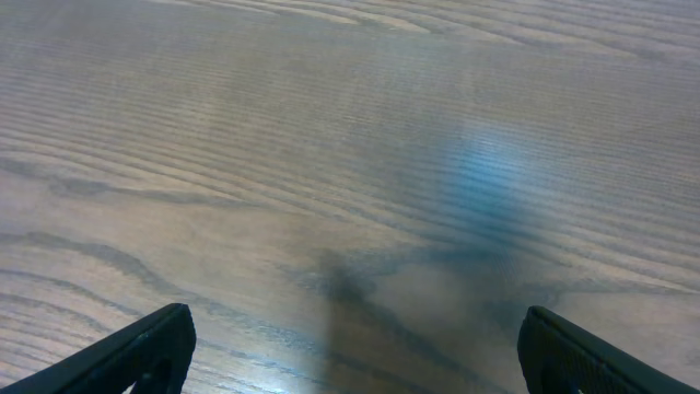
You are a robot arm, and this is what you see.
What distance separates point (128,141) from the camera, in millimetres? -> 263 mm
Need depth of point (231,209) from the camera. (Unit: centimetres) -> 23.3 cm
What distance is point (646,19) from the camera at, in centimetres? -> 28.9 cm
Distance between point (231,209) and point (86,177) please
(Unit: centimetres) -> 11.4 cm
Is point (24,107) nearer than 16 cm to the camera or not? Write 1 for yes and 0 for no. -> 0
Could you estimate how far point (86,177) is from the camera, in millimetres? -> 251 mm
